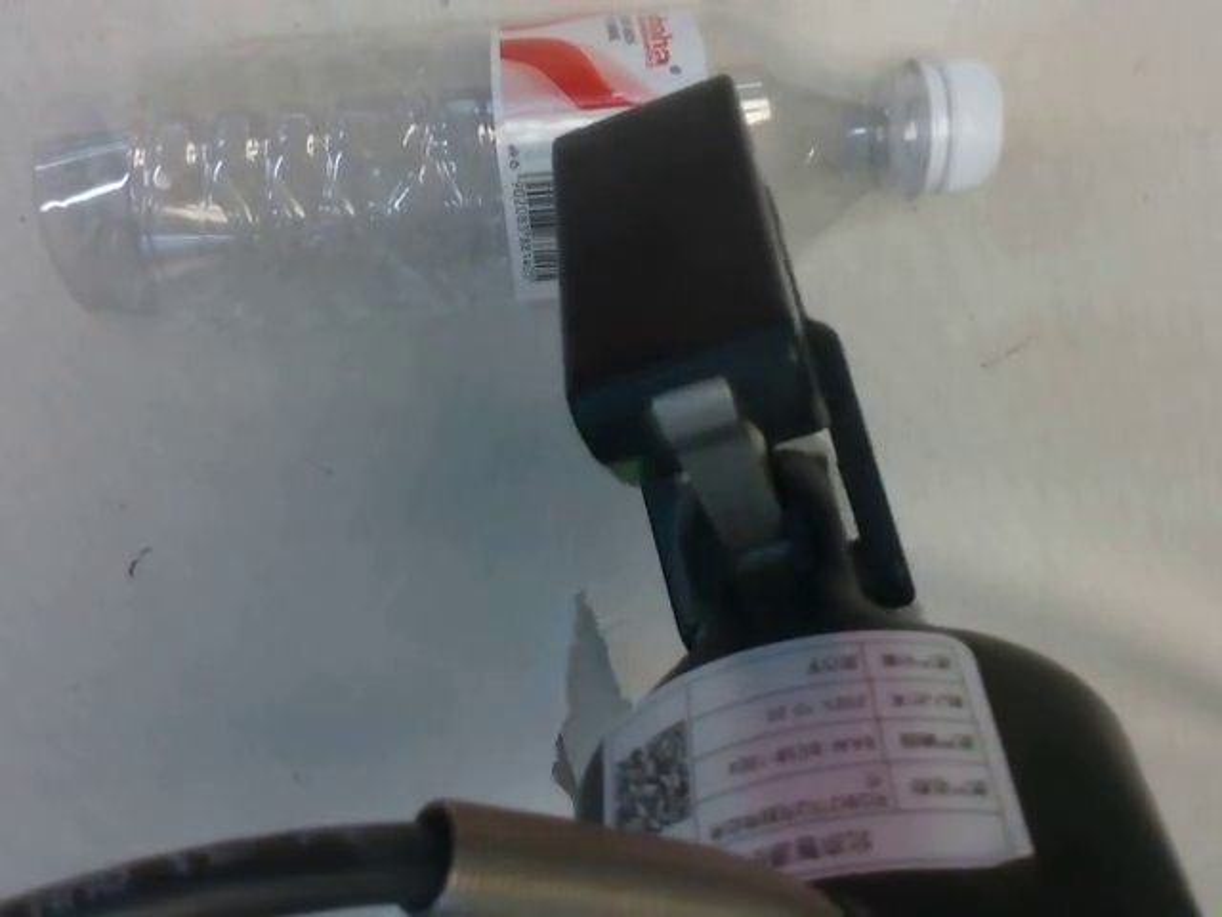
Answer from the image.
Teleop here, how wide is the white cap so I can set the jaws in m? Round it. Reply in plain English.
Best guess: 0.02 m.
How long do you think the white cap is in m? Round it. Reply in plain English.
Approximately 0.03 m.
